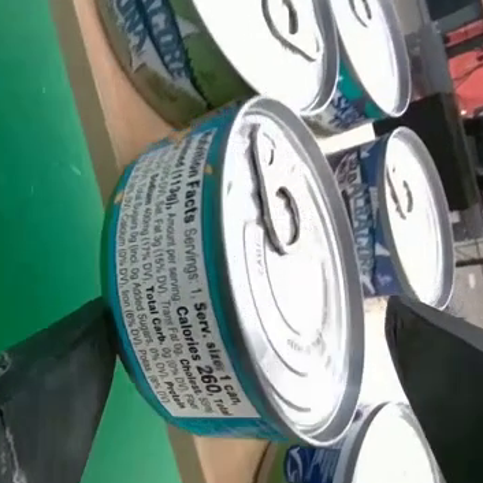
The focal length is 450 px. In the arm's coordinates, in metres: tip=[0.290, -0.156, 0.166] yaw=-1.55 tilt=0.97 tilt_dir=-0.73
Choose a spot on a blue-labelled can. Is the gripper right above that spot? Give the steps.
Blue-labelled can: pixel (230, 275)
Going straight down, the gripper lands at: (263, 318)
Gap right in the image ≈ -0.025 m
Gap up in the image ≈ 0.006 m
Image right, in the arm's axes = (cos(yaw), sin(yaw)) = (cos(-1.55), sin(-1.55)) = (0.021, -1.000)
Image up, in the arm's axes = (-sin(yaw), cos(yaw)) = (1.000, 0.021)
Move = gap right · image right + gap up · image up = -0.025 · (0.021, -1.000) + 0.006 · (1.000, 0.021) = (0.005, 0.025) m
New position = tip + move = (0.290, -0.156) + (0.005, 0.025) = (0.295, -0.131) m
Length of the move = √(0.005² + 0.025²) = 0.025 m
Lined up (within 0.02 m)? 0.025 ≥ 0.02, so no
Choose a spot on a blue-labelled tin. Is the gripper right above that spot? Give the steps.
Blue-labelled tin: pixel (379, 460)
Going straight down, the gripper lands at: (263, 318)
Gap right in the image ≈ 0.055 m
Gap up in the image ≈ -0.038 m
Image right, in the arm's axes = (cos(yaw), sin(yaw)) = (cos(-1.55), sin(-1.55)) = (0.021, -1.000)
Image up, in the arm's axes = (-sin(yaw), cos(yaw)) = (1.000, 0.021)
Move = gap right · image right + gap up · image up = 0.055 · (0.021, -1.000) + (-0.038) · (1.000, 0.021) = (-0.037, -0.056) m
New position = tip + move = (0.290, -0.156) + (-0.037, -0.056) = (0.253, -0.212) m
Length of the move = √((-0.037)² + (-0.056)²) = 0.067 m
Lined up (within 0.02 m)? 0.067 ≥ 0.02, so no
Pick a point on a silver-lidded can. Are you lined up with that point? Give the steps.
Silver-lidded can: pixel (210, 52)
Going straight down, the gripper lands at: (263, 318)
Gap right in the image ≈ -0.020 m
Gap up in the image ≈ 0.065 m
Image right, in the arm's axes = (cos(yaw), sin(yaw)) = (cos(-1.55), sin(-1.55)) = (0.021, -1.000)
Image up, in the arm's axes = (-sin(yaw), cos(yaw)) = (1.000, 0.021)
Move = gap right · image right + gap up · image up = -0.020 · (0.021, -1.000) + 0.065 · (1.000, 0.021) = (0.065, 0.021) m
New position = tip + move = (0.290, -0.156) + (0.065, 0.021) = (0.355, -0.135) m
Length of the move = √(0.065² + 0.021²) = 0.068 m
Lined up (within 0.02 m)? 0.068 ≥ 0.02, so no
